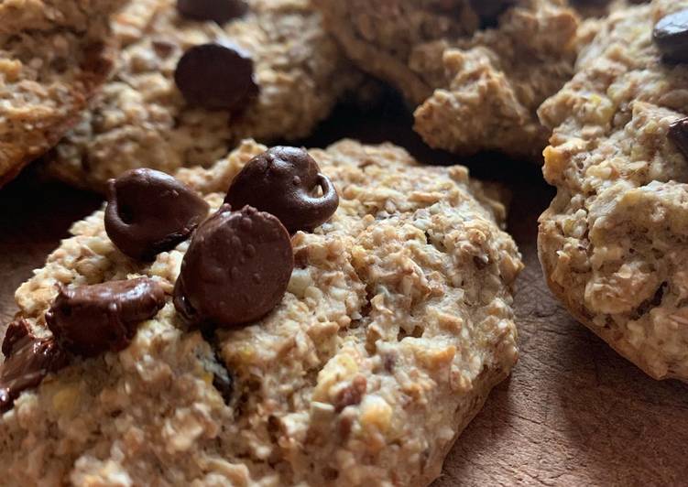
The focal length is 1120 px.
<question>What's the distance to the dark chocolate chip at [234, 268] from the camera position? Use centimetres. Number only.</question>
<answer>8.7</answer>
<question>How far is the point at [418, 236] from where the picture was taken? Use centimetres. Number only.</question>
<answer>10.0</answer>
<question>In this picture, how far from the camera is the point at [281, 192]? Use centimetres. Number only.</question>
<answer>9.6</answer>
<question>Please tell me the depth of the point at [558, 282] as seen from the camera. Use centimetres. Number only.</question>
<answer>10.0</answer>
<question>Quick check: how far is the point at [281, 192] from the dark chocolate chip at [234, 268]? Use centimetres. Number only.</question>
<answer>1.1</answer>
<question>Depth to the point at [403, 417], please. Use centimetres. Number only.</question>
<answer>8.8</answer>
